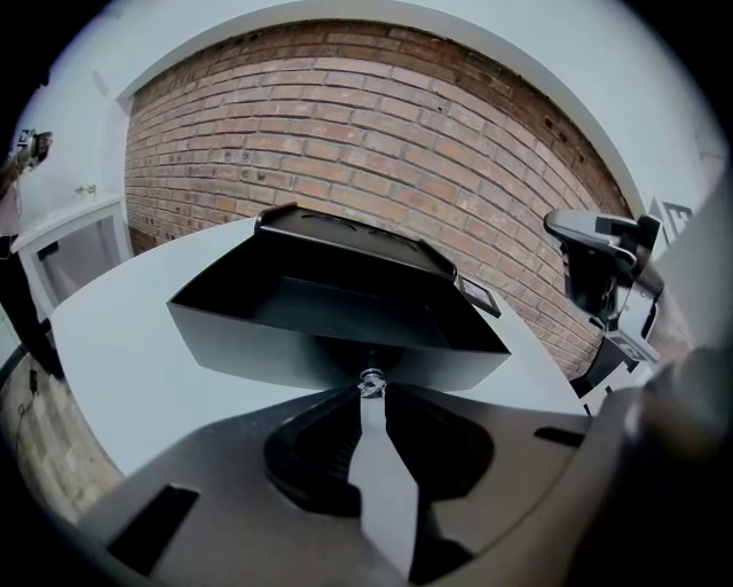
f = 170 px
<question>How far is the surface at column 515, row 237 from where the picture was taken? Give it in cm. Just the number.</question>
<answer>45.2</answer>
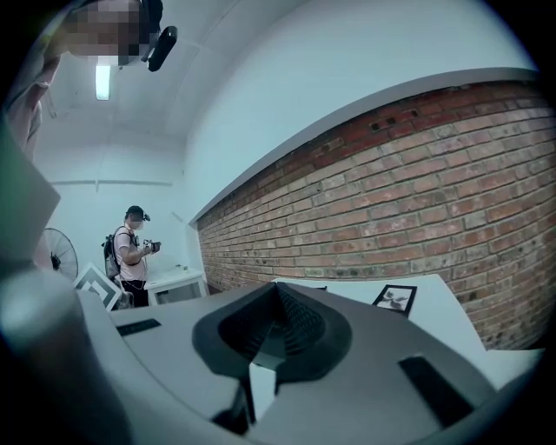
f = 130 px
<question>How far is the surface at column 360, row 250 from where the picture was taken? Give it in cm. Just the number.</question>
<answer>48.4</answer>
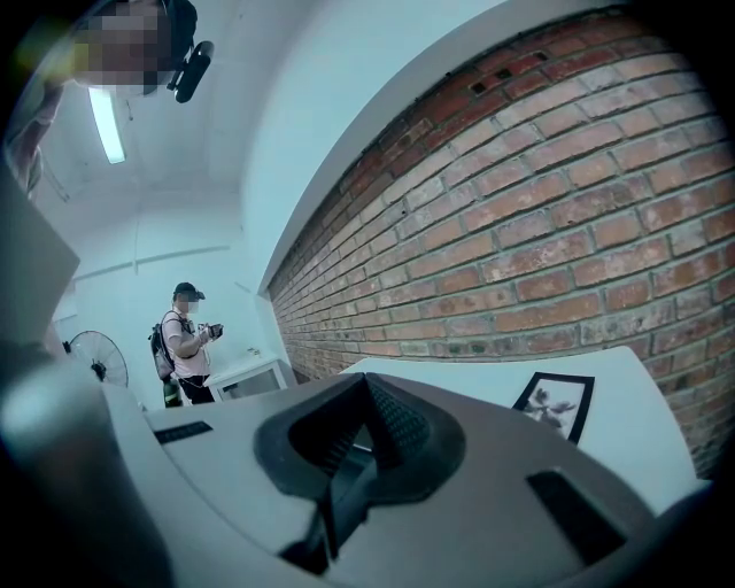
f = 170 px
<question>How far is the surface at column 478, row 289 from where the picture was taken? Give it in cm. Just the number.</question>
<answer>35.4</answer>
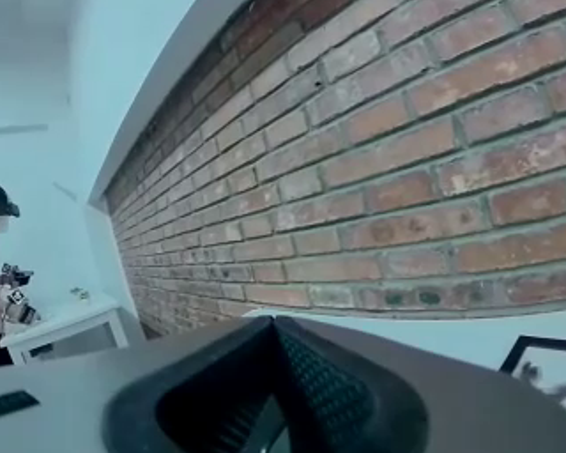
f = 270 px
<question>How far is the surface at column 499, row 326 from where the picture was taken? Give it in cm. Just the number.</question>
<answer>30.0</answer>
